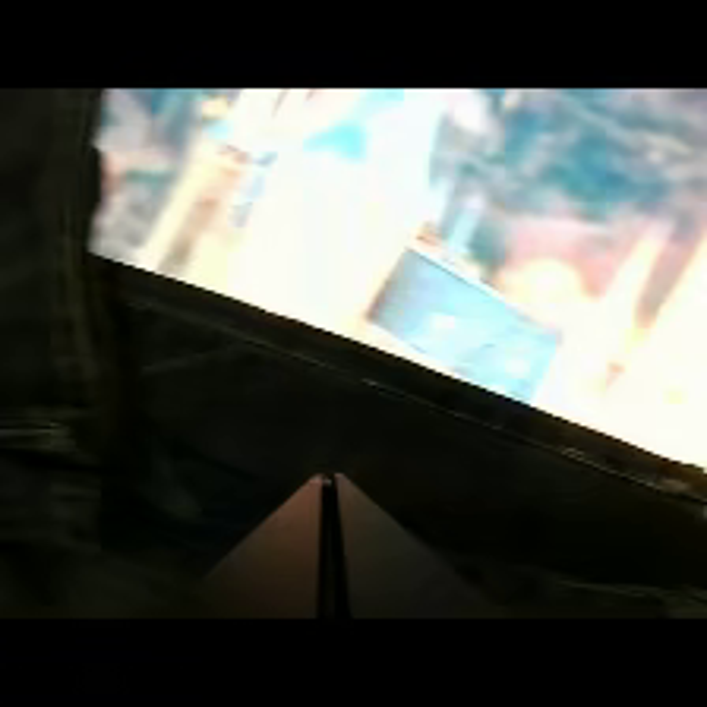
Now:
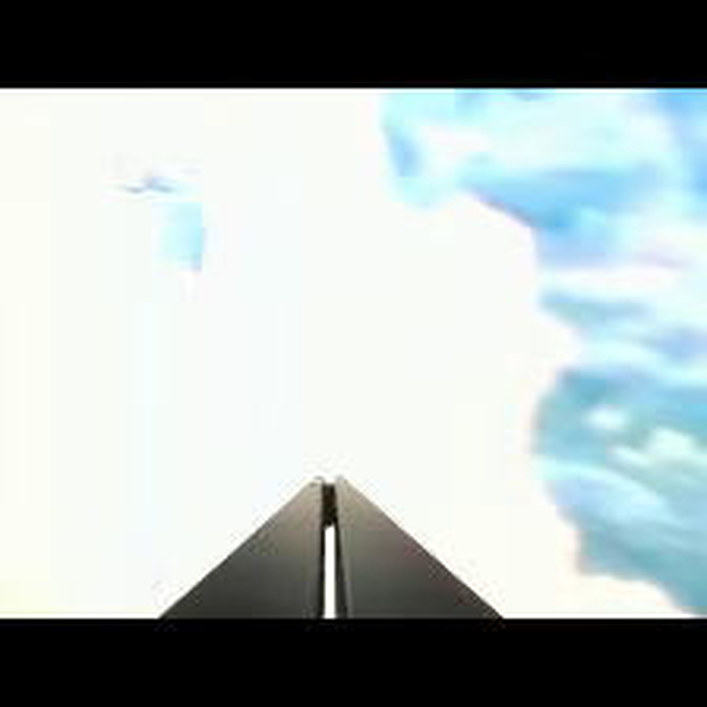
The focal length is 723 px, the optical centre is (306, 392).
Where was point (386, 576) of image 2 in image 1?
on the gripper
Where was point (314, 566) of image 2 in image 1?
on the gripper
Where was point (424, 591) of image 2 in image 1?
on the gripper
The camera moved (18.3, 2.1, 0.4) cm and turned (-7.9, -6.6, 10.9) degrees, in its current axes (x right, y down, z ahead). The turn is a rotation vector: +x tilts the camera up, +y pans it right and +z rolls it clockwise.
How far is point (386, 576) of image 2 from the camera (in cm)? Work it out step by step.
In image 1: it moves with the camera, so can't triangulate
Depth by eye ≈ 13.9 cm
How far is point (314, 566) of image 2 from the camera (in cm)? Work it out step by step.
In image 1: it moves with the camera, so can't triangulate
Depth by eye ≈ 13.7 cm
